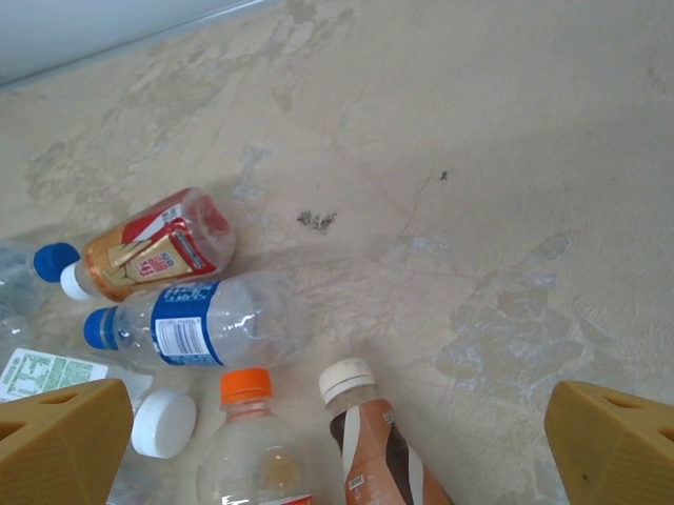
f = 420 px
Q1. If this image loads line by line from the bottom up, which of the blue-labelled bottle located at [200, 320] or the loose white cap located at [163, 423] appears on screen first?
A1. the loose white cap

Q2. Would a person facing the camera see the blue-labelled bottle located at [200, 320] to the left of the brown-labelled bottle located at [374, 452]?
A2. no

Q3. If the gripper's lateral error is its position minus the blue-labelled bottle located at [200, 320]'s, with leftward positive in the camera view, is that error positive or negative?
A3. negative

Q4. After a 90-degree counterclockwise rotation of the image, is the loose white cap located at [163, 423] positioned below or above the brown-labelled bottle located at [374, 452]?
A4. below

